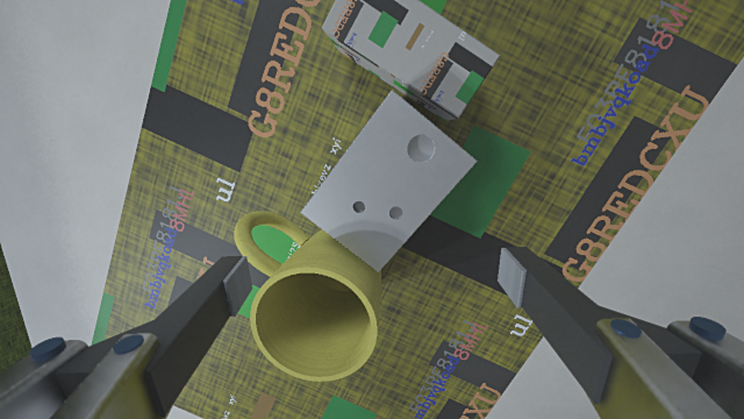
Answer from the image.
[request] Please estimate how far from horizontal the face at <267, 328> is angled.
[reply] 90°
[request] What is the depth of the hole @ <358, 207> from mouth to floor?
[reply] 0.3 inches
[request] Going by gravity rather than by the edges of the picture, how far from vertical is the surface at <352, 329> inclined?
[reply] 2°
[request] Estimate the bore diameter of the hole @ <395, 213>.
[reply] 0.3 inches
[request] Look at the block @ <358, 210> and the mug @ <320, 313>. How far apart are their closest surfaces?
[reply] 0.2 inches
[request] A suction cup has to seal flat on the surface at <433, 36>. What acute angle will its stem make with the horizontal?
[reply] 90°
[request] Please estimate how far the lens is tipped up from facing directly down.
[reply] 15°
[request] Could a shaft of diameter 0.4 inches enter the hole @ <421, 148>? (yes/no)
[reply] Yes
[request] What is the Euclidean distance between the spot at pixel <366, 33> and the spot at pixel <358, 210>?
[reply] 3.9 inches
